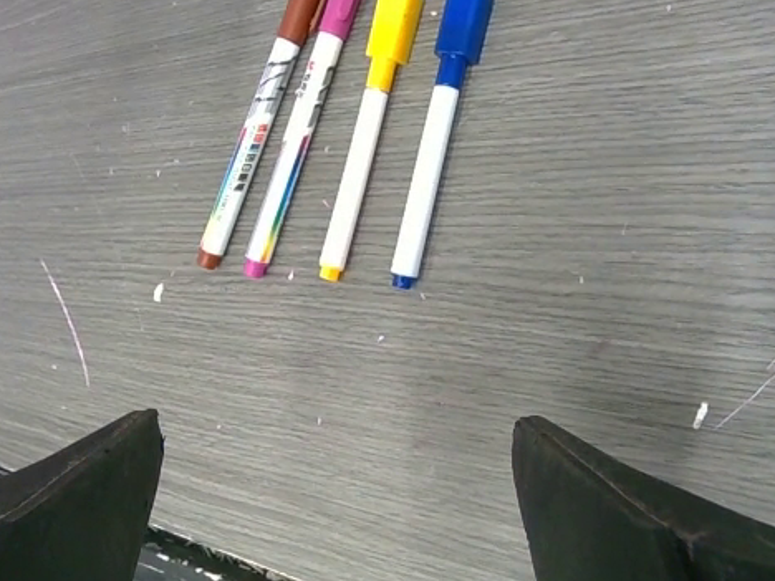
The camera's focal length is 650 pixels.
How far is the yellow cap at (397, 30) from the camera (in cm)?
23.2
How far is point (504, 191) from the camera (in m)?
0.22
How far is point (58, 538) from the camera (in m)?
0.10
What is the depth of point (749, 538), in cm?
7.6
